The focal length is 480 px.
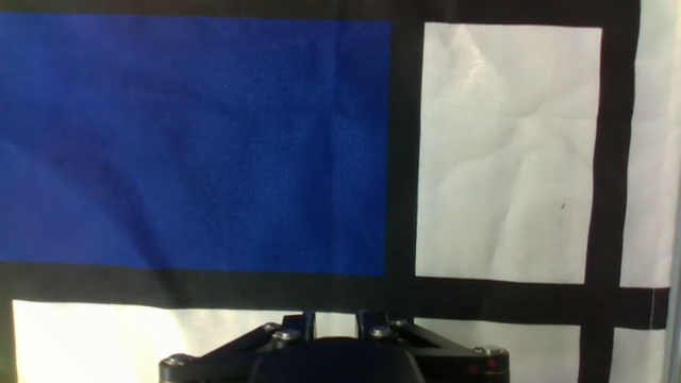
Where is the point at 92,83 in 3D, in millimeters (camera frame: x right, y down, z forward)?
(-145, -60, 279)

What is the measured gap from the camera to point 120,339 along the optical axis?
0.293m

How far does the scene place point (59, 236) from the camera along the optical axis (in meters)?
0.288

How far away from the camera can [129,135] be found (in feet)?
0.922

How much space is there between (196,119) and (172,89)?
2.1 centimetres

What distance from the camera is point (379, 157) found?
0.276m

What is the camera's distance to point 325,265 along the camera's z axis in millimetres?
282

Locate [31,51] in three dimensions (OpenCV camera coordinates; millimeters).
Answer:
(-180, -78, 278)

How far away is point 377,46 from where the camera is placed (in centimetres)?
27.0

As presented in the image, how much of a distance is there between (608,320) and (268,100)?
0.233 metres

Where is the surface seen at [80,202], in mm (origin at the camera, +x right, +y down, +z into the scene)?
(-156, 9, 286)

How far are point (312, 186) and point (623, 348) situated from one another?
0.203 metres

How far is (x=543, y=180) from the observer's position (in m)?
0.273

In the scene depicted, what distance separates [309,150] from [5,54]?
185mm

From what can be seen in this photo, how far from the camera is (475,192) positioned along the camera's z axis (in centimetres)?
27.6

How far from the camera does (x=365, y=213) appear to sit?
0.915 feet

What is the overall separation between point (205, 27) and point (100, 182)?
0.360 feet

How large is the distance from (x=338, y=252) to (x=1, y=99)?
0.217m
